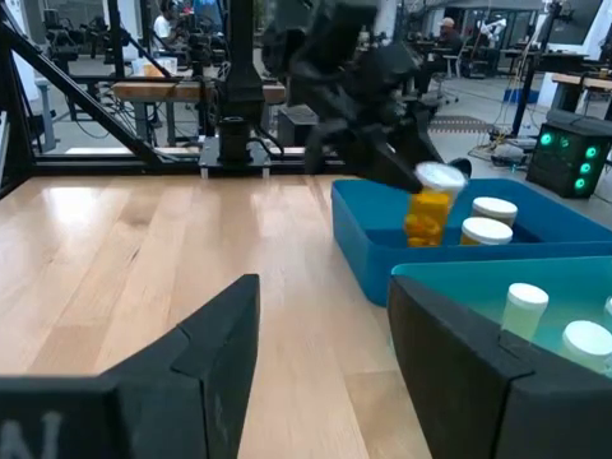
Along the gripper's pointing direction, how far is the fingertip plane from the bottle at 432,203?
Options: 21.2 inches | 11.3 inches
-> 11.3 inches
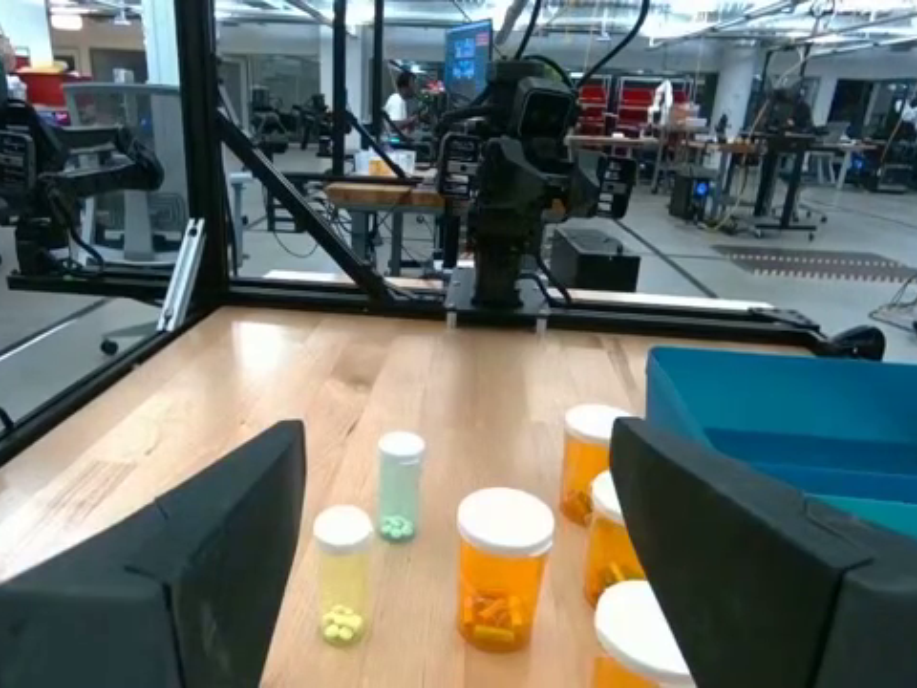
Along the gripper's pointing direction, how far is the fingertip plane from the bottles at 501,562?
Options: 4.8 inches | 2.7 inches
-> 4.8 inches
